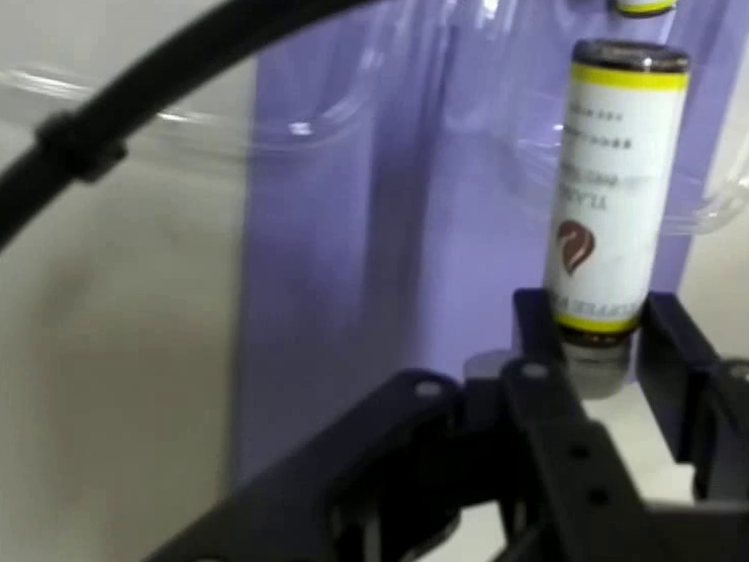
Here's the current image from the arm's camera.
The real width of the white-labelled bottle is roughly 0.9 inches.
The longest side of the white-labelled bottle is approximately 3.1 inches.
The camera's distance to the white-labelled bottle comes out to 5.9 inches.
